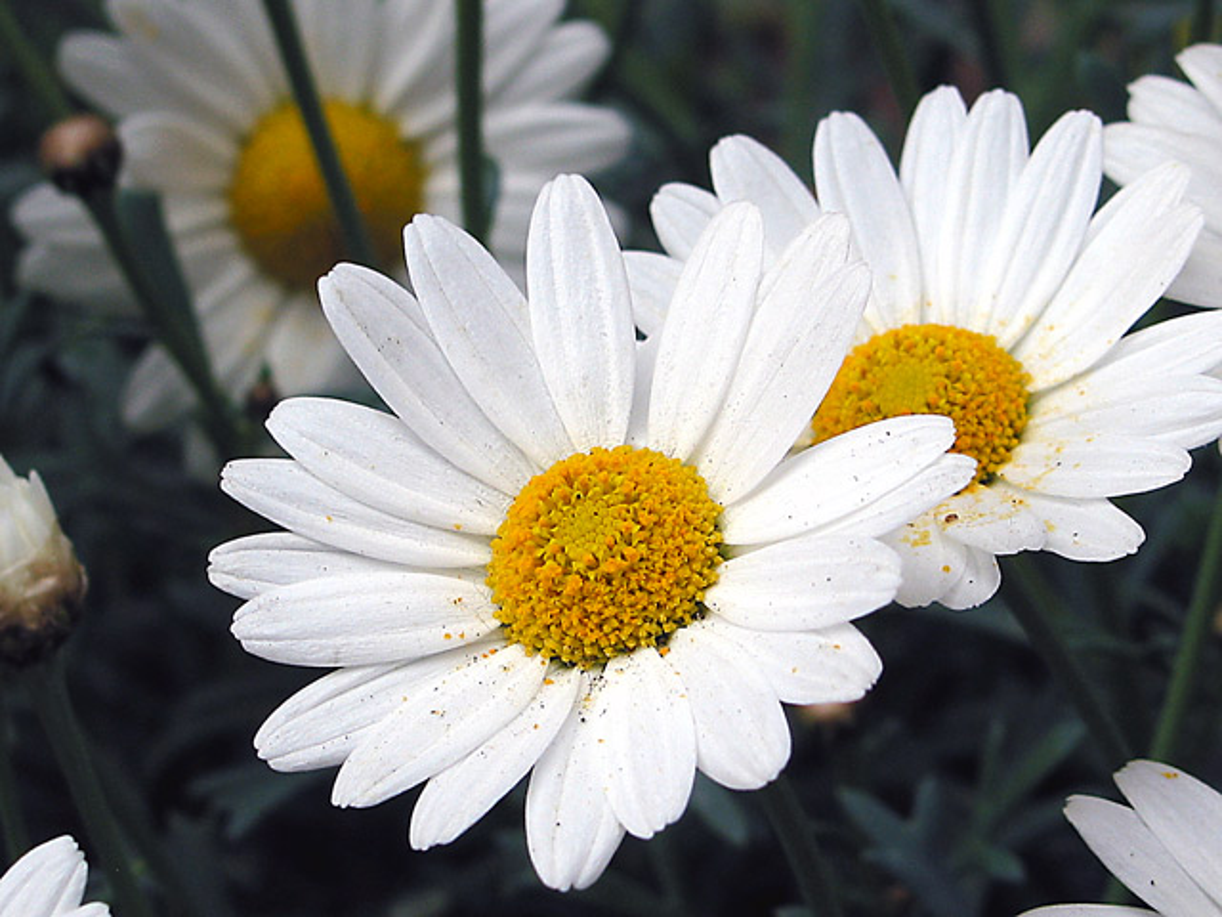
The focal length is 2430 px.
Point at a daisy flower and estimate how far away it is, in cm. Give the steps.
Position in the image: (571, 532)
Edges: (256, 738), (863, 302)
Apparent size = sqrt((863 - 256)^2 + (738 - 302)^2) = 747 px
Physical size ≈ 4.6 cm
Depth = focal length * physical size / apparent size = 2430 * 4.6 / 747 = 15.0 cm
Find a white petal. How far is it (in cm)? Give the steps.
Position in the image: (787, 360)
Edges: (722, 501), (844, 226)
Apparent size = sqrt((844 - 722)^2 + (501 - 226)^2) = 301 px
Physical size ≈ 1.8 cm
Depth = focal length * physical size / apparent size = 2430 * 1.8 / 301 = 14.5 cm
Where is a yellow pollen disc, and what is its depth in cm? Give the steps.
Position in the image: (604, 554)
Edges: (501, 621), (707, 488)
Apparent size = sqrt((707 - 501)^2 + (621 - 488)^2) = 245 px
Physical size ≈ 1.5 cm
Depth = focal length * physical size / apparent size = 2430 * 1.5 / 245 = 14.9 cm
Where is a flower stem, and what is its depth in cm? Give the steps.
Position in the image: (168, 318)
Edges: (98, 191), (237, 449)
Apparent size = sqrt((237 - 98)^2 + (449 - 191)^2) = 293 px
Physical size ≈ 2.5 cm
Depth = focal length * physical size / apparent size = 2430 * 2.5 / 293 = 20.7 cm
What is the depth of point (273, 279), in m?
0.243
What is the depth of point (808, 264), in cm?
14.6
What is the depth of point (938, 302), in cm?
16.6
